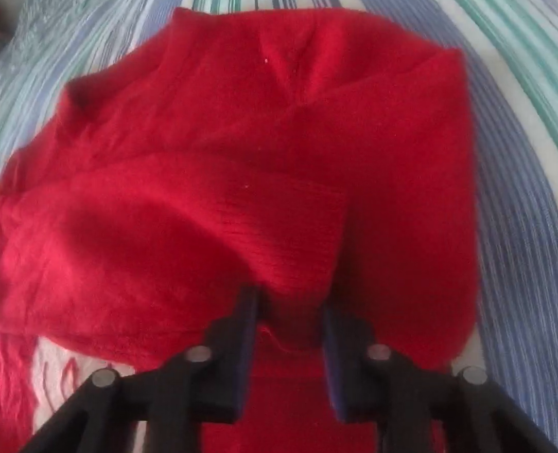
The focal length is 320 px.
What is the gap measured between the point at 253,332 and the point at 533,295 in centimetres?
10.6

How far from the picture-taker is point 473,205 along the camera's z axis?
10.7cm

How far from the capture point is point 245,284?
4.37 inches

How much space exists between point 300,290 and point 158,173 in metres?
0.091

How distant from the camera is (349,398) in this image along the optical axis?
6.4cm

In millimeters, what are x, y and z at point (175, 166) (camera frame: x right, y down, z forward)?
(-49, -28, 143)

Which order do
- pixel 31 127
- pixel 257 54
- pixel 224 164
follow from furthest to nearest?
pixel 31 127
pixel 257 54
pixel 224 164

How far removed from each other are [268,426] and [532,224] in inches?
5.12

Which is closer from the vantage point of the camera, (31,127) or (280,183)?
(280,183)

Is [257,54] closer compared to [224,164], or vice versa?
[224,164]

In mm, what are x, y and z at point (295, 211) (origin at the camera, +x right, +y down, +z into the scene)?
(6, -5, 112)

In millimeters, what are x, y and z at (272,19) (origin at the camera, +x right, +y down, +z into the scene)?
(-5, -122, 159)

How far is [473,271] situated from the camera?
4.00 inches

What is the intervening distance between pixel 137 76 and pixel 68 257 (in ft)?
0.441

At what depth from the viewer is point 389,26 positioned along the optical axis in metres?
0.136

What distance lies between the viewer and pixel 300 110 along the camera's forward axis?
13.7cm

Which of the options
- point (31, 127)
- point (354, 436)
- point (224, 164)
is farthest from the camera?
point (31, 127)

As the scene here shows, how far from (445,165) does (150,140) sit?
0.504 ft

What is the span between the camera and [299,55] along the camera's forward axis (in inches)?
5.76

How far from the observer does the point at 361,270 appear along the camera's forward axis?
112mm

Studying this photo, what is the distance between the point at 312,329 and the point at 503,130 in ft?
0.394

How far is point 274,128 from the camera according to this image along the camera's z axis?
13.8 centimetres

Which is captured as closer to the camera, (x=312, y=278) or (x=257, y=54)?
(x=312, y=278)
